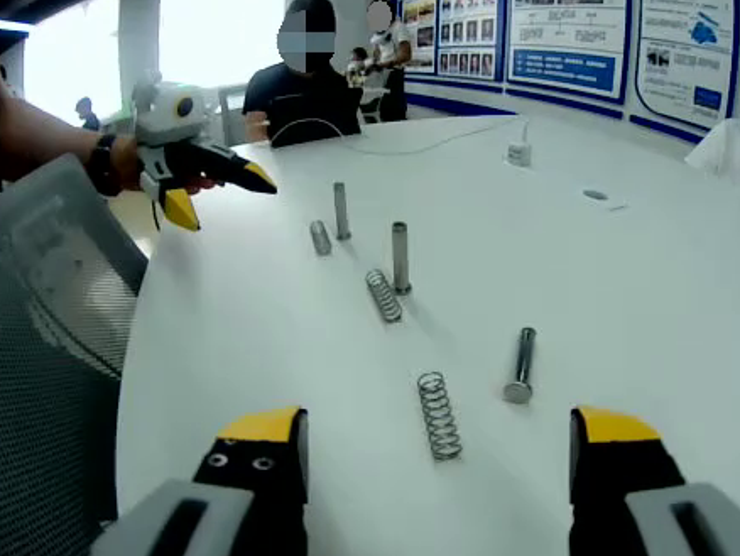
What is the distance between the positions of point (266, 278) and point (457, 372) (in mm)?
192

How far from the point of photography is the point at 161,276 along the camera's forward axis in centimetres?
33.3

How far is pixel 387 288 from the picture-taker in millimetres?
276

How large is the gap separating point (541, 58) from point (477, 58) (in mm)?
859

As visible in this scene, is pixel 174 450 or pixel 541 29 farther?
pixel 541 29

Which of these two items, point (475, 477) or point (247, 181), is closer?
point (475, 477)

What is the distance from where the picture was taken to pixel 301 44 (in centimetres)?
87.7

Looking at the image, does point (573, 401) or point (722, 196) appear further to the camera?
point (722, 196)

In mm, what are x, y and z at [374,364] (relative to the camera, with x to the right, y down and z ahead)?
(2, 55, 224)

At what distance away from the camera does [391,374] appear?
216mm

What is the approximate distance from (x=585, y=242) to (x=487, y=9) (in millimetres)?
3284

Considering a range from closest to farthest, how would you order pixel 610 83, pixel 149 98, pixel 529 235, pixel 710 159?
pixel 149 98, pixel 529 235, pixel 710 159, pixel 610 83

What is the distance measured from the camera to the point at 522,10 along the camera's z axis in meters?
2.083

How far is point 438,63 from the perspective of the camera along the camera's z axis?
3.413 metres

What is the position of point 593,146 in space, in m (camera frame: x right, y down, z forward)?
(0.552, -0.329, 0.720)

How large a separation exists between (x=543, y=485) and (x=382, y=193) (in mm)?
407

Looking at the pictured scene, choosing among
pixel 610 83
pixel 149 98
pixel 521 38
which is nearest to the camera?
pixel 149 98

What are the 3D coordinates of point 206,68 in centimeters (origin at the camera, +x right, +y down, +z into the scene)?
(-225.4, -257.0, 368.9)

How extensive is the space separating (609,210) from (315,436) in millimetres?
446

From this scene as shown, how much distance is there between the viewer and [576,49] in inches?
70.67

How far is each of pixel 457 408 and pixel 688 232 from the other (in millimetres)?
419

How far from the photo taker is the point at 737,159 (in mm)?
630

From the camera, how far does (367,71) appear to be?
2.167 meters
